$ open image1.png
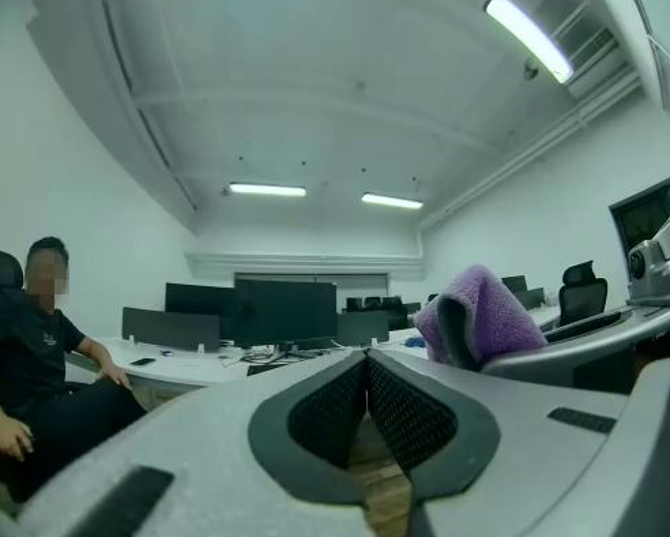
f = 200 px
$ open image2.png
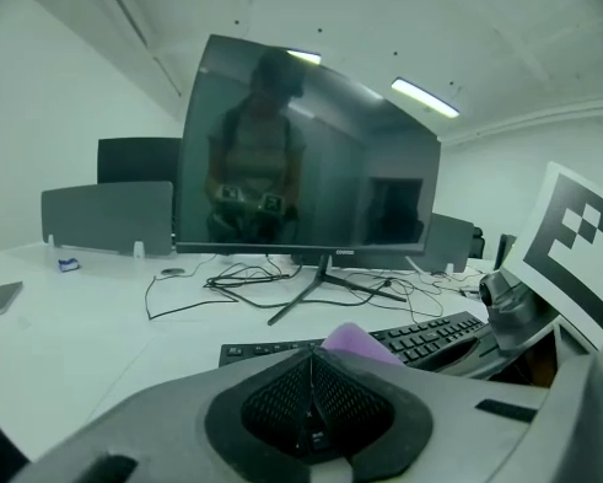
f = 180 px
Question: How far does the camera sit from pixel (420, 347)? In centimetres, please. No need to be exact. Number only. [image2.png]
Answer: 19

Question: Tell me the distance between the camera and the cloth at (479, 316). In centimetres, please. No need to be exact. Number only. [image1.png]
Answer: 9

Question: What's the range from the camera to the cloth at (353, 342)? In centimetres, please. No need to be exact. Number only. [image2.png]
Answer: 12

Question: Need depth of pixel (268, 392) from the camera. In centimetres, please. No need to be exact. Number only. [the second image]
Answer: 6

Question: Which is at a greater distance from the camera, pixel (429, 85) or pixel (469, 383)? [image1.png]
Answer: pixel (429, 85)

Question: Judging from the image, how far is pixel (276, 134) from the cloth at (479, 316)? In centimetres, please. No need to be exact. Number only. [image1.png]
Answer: 342

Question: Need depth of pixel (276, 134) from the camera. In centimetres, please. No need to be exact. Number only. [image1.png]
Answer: 267

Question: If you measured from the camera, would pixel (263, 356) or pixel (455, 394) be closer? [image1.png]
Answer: pixel (455, 394)

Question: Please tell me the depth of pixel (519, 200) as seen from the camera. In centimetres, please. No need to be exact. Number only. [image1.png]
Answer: 242

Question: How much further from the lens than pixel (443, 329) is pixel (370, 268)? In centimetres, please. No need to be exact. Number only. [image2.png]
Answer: 41

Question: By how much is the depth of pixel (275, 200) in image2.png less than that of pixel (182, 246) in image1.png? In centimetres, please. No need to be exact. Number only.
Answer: 333

